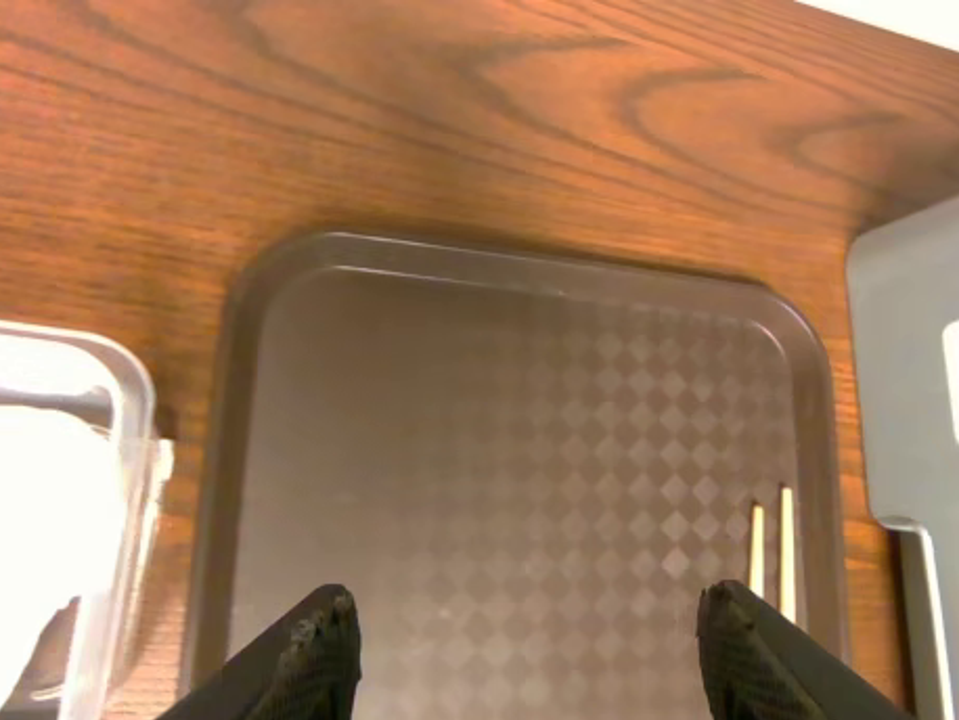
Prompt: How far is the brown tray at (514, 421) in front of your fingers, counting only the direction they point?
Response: About 20.4 cm

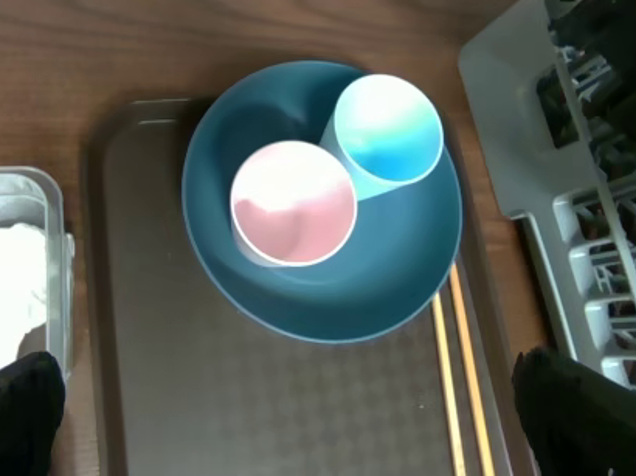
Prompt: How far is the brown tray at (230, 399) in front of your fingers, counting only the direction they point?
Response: About 17.7 cm

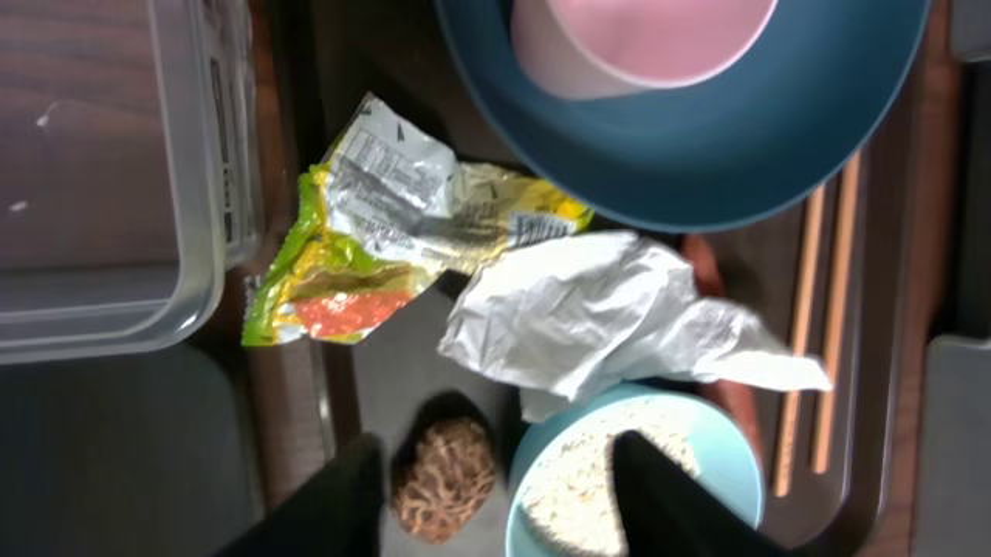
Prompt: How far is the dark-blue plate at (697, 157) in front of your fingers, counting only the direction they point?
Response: About 16.2 cm

